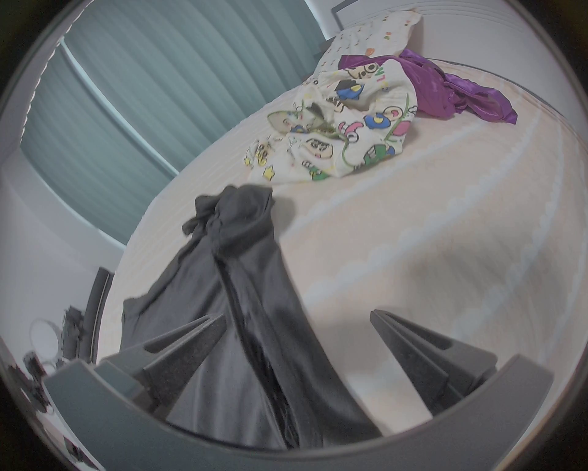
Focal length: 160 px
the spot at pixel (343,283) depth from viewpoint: 5 in
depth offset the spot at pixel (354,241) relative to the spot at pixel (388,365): 2 in
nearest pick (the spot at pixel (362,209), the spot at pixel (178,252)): The spot at pixel (362,209)
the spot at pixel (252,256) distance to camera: 6 in
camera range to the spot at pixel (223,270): 7 in
